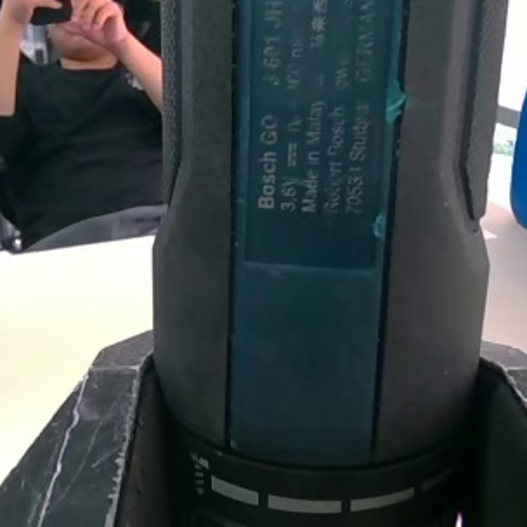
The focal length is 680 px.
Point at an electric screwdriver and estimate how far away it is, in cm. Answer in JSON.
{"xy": [333, 40], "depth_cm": 6.0}
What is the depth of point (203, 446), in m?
0.07
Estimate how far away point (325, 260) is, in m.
0.06
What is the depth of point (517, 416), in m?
0.07
